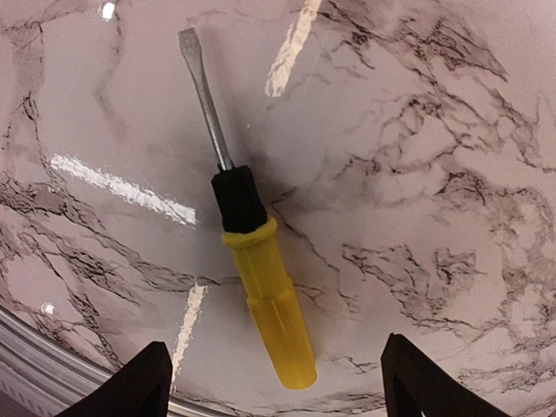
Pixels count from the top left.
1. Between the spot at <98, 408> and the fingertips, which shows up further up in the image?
The fingertips.
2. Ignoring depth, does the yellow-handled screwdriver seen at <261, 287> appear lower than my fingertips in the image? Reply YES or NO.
NO.
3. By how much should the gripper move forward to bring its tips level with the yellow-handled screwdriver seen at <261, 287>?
About 1.4 centimetres.
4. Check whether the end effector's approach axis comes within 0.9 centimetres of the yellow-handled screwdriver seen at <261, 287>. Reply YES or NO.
NO
